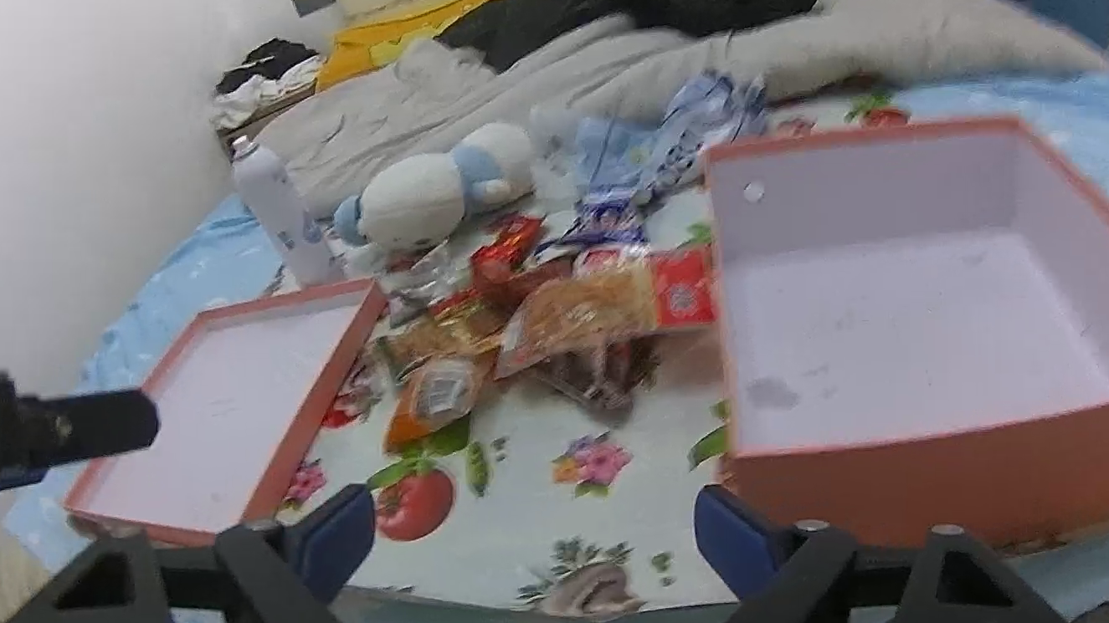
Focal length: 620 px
the plush toy at (423,196) compared to the salmon-pink box at (948,332), nearer: the salmon-pink box
max dimension of the plush toy at (423,196): 26.2 cm
